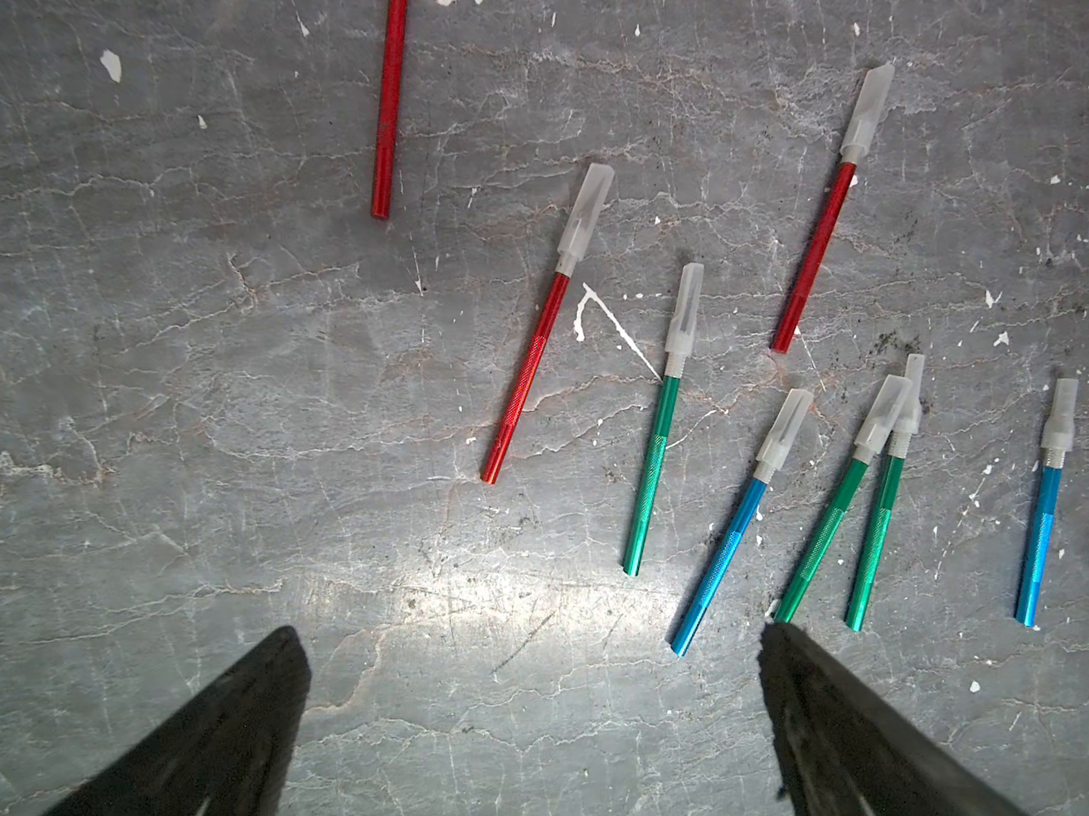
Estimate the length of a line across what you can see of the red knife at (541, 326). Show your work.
True size ≈ 14.3 cm
Endpoints: (483, 481), (603, 164)
Size in the image = sqrt((603 - 483)^2 + (481 - 164)^2) = 339 px
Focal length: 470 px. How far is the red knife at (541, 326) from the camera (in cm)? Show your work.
Depth = focal length * true size / size in the image = 470 * 14.3 / 339 = 19.8 cm
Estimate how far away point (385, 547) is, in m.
0.211
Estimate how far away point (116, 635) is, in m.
0.192
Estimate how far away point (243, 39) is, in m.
0.182
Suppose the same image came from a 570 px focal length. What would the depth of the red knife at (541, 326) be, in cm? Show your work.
Depth = focal length * true size / size in the image = 570 * 14.3 / 339 = 24.0 cm
